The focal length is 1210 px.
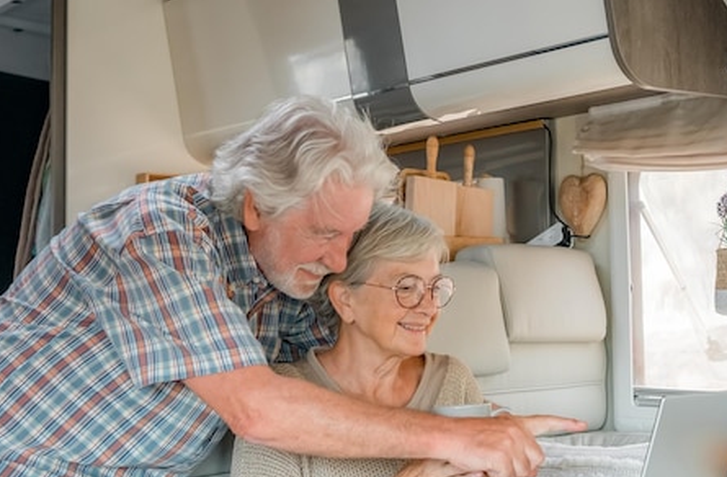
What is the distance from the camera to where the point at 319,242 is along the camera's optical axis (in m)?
1.97

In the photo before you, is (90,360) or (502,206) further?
(502,206)

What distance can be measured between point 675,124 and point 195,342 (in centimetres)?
188

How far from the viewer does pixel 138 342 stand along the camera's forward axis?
5.85ft

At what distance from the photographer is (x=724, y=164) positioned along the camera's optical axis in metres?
3.14

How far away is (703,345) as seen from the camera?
3312mm

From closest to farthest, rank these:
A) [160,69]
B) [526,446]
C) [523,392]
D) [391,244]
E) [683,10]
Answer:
[526,446], [391,244], [683,10], [523,392], [160,69]

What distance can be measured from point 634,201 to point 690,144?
30cm

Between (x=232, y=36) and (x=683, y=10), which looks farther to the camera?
(x=232, y=36)

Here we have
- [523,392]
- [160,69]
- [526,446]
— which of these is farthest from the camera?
[160,69]

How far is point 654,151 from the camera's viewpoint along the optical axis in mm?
3252

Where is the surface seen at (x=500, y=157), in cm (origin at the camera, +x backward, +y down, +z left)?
(-360, -24, -41)

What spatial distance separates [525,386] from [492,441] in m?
1.48

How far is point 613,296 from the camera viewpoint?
3430mm

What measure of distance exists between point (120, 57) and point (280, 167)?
1.97 m

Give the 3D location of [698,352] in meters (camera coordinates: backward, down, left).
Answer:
(-3.32, 0.31, -0.92)

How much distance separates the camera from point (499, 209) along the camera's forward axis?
3454mm

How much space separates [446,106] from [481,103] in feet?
0.36

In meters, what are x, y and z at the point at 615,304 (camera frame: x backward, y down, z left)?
(-3.43, 0.19, -0.72)

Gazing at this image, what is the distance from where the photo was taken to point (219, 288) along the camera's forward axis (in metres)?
1.83

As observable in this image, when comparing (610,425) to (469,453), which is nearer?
(469,453)

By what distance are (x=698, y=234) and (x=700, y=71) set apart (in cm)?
68

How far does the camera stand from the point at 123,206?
1.97 metres
